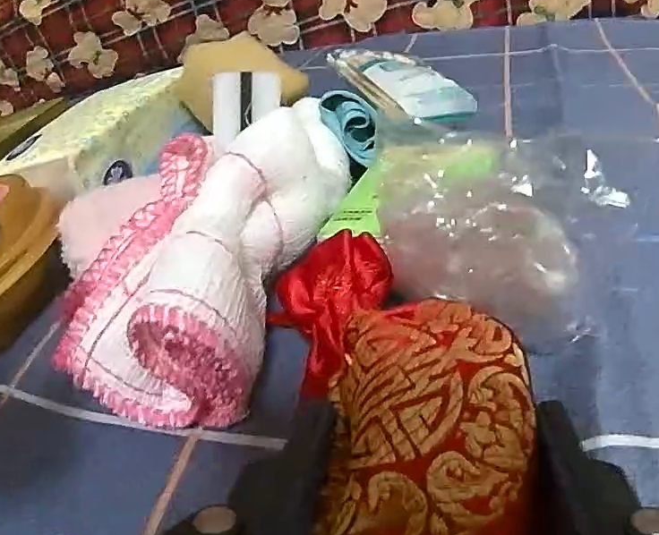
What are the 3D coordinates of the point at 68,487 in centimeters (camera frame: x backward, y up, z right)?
(-14.4, -6.4, -8.1)

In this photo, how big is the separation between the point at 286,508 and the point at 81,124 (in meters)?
0.259

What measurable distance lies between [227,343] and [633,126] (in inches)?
9.33

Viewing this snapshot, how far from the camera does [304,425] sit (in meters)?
0.103

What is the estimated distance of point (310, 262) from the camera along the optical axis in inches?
6.42

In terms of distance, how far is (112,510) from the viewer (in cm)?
13.5

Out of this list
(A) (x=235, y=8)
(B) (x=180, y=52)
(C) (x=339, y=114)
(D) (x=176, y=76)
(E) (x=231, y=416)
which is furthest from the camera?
(B) (x=180, y=52)

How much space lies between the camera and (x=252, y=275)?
15.7 cm

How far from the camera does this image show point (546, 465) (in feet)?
0.291

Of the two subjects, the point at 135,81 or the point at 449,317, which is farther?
the point at 135,81

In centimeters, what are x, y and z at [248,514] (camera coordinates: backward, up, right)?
(-8.1, -3.9, -1.4)

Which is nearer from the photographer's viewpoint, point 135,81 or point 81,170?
point 81,170

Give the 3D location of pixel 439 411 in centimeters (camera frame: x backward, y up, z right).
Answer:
(-9.8, -2.7, 2.0)

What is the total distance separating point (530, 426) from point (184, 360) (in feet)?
0.267

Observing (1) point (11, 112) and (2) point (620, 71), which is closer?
(2) point (620, 71)

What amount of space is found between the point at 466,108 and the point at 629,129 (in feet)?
0.291

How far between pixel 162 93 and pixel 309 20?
28.5 cm

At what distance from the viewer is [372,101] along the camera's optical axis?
0.837 ft

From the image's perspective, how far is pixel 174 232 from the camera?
150 mm

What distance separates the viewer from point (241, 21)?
54.9 centimetres

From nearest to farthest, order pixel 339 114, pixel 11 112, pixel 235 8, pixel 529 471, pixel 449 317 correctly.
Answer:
pixel 529 471 < pixel 449 317 < pixel 339 114 < pixel 235 8 < pixel 11 112

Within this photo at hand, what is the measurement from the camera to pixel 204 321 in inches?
5.01

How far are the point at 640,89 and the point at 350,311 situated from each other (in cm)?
27.0
